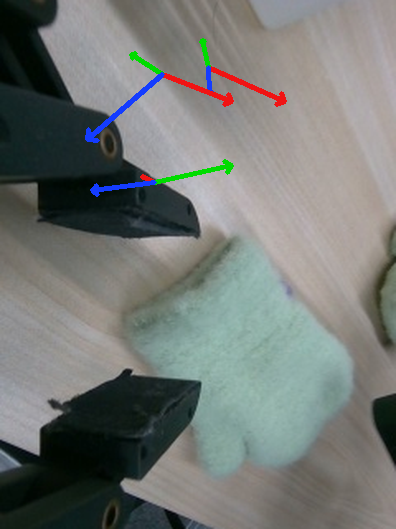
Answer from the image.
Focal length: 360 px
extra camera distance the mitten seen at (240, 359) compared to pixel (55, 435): 6.5 centimeters
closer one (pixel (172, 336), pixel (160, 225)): Pixel (160, 225)
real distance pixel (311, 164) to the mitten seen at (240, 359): 9.1 centimeters
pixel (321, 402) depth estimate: 16.1 centimeters
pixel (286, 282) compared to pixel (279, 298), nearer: Pixel (279, 298)
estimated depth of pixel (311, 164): 16.1 centimeters
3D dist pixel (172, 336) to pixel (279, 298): 4.6 centimeters
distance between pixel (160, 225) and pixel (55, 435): 5.2 centimeters
